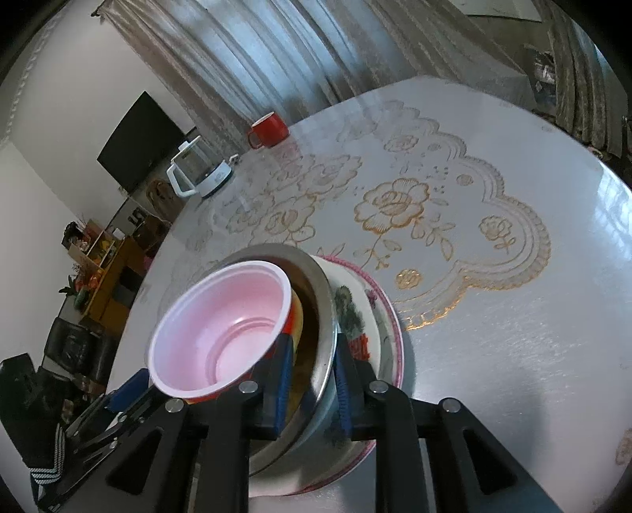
**I want the one farther from the camera, the steel bowl at (x=316, y=284) or the white kettle at (x=198, y=170). Tell me briefly.**
the white kettle

**In the actual world, the steel bowl at (x=316, y=284) is how far from the red mug at (x=271, y=128)? Tell me briefly.**
Roughly 62.6 centimetres.

**what depth is the pink-lined plastic bowl at (x=225, y=316) at
Tell me briefly.**
Maybe 17.8 centimetres.

**So how far away from us is the patterned white plate at (x=379, y=316) in this picture? Tell me briefly.**
14.5 centimetres.

